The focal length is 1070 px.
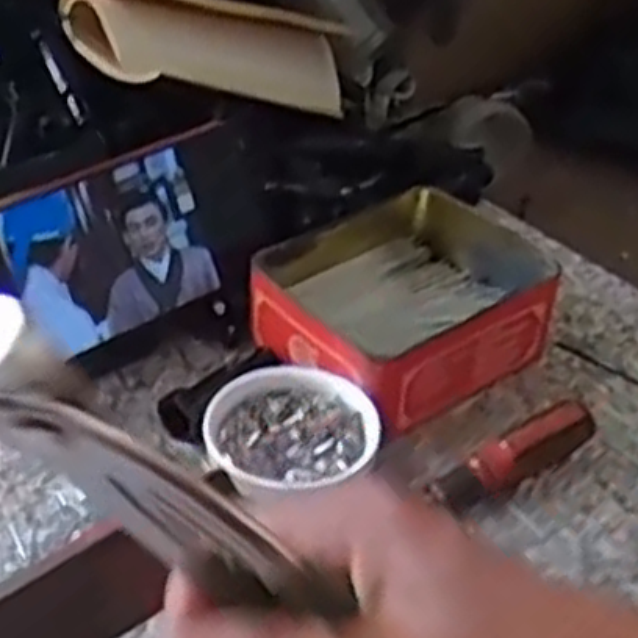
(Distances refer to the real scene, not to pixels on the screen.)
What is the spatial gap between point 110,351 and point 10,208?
0.292ft

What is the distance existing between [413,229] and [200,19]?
174mm

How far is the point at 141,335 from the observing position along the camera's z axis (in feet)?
1.71

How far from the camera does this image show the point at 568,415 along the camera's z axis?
466 mm

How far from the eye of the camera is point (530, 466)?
1.530 feet

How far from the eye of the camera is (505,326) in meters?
0.50

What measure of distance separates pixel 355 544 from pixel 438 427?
0.22 m

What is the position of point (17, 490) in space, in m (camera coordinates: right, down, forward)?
(-0.130, 0.074, 0.448)

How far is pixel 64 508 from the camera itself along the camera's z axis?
439 mm

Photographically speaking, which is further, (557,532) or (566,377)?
(566,377)

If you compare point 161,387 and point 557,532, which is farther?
point 161,387

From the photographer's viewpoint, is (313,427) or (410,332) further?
(410,332)

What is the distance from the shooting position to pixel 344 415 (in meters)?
0.46

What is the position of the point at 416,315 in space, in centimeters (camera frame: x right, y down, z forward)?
(4.8, -0.2, 53.5)

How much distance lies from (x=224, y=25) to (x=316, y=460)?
0.992 feet

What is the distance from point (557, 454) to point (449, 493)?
58mm

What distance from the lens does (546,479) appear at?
18.48 inches

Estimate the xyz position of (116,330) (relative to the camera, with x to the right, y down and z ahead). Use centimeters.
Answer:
(-9.5, 0.5, 49.4)

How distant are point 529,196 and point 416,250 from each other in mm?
169

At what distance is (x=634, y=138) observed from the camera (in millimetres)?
747

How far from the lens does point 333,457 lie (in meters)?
0.45
